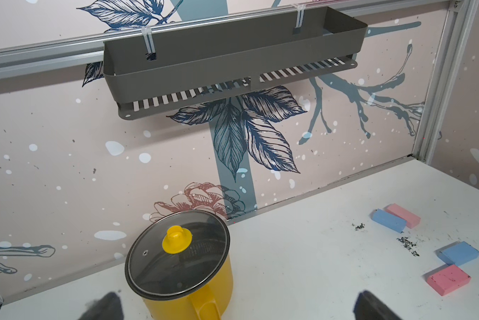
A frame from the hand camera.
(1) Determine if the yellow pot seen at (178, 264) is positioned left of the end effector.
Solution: yes
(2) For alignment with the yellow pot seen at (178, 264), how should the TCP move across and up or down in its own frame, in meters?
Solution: Move the gripper 0.088 m to the left and 0.200 m down.
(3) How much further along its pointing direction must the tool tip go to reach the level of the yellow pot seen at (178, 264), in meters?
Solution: About 0.198 m, forward only.
